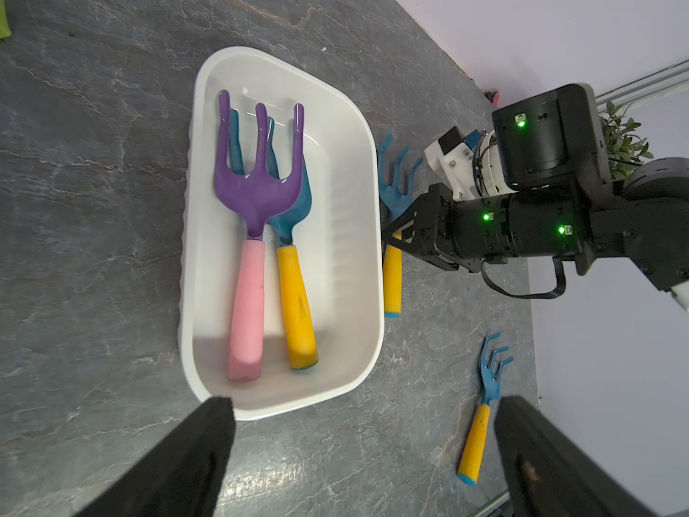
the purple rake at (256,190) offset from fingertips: 9 cm left, 0 cm up, 19 cm forward
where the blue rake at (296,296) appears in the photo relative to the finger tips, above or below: above
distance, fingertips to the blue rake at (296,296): 18 cm
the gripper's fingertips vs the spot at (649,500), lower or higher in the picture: higher
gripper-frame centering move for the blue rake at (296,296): 5 cm left, 8 cm down
